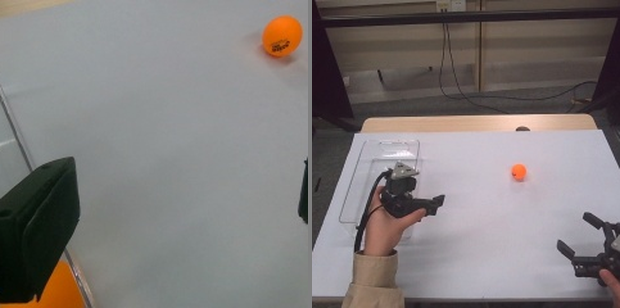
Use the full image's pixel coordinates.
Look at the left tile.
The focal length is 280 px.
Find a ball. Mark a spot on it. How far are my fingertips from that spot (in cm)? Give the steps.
Where the fingertips would meet: pixel (185, 172), depth ≈ 11.4 cm
Ball: pixel (281, 36), depth ≈ 28.2 cm
Ahead = object depth − fingertip depth = 28.2 − 11.4 = 16.8 cm
Right of the fingertips ≈ 11.2 cm
Down from the fingertips ≈ -12.7 cm
Straight-line distance = √(ahead² + right² + down²) = √(16.8² + 11.2² + (-12.7)²) = 23.9 cm
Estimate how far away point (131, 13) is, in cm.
32.3
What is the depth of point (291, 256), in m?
0.193
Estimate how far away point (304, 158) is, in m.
0.238
